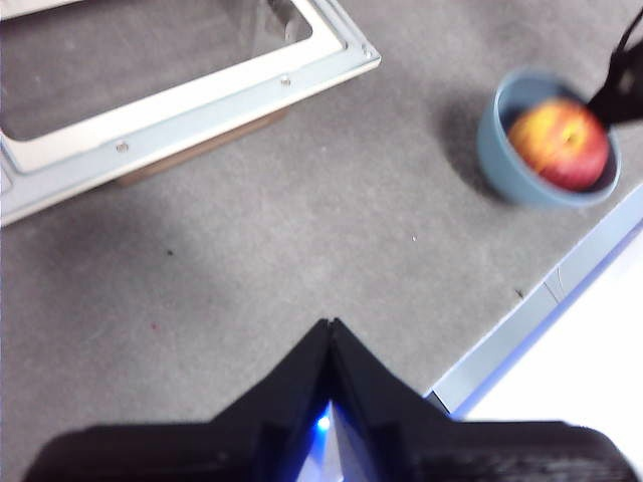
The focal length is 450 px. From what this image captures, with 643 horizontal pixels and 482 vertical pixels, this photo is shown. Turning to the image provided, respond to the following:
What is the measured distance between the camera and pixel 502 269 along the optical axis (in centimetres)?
38.4

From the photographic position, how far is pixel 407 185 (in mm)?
385

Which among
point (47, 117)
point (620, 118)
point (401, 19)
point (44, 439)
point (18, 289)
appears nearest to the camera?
point (44, 439)

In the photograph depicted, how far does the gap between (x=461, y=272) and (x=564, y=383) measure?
0.12 meters

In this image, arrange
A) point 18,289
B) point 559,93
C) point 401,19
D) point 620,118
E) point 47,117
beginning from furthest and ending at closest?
point 401,19, point 559,93, point 620,118, point 47,117, point 18,289

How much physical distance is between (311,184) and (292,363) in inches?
10.55

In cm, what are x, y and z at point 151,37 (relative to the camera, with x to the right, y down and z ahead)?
(-14.0, -16.1, 36.1)

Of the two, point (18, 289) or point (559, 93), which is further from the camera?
point (559, 93)

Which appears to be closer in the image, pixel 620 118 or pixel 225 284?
pixel 225 284

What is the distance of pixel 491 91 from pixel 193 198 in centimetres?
30.8

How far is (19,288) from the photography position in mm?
278

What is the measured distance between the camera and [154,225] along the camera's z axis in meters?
0.31

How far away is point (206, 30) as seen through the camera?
1.241 ft

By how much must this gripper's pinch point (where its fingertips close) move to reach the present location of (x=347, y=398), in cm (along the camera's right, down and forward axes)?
(0.3, 0.2, -3.1)

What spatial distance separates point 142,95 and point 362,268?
0.21 meters

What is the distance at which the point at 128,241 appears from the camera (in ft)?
1.00

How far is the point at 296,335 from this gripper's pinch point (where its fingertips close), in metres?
0.20

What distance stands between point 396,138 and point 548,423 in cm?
36.2

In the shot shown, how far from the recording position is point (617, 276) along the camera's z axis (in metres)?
0.41

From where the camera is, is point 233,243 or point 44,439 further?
point 233,243

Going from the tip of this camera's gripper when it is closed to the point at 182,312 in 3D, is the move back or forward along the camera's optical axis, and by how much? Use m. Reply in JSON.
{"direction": "forward", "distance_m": 0.176}

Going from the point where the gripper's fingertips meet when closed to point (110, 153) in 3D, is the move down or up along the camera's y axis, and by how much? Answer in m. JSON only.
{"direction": "up", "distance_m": 0.083}

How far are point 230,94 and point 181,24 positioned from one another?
111 millimetres

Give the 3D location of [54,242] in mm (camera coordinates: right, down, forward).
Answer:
(-175, 0, 292)

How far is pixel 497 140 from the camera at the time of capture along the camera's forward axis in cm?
35.3

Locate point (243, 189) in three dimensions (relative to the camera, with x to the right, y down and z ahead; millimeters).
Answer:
(-64, -39, 341)

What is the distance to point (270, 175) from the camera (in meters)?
0.35
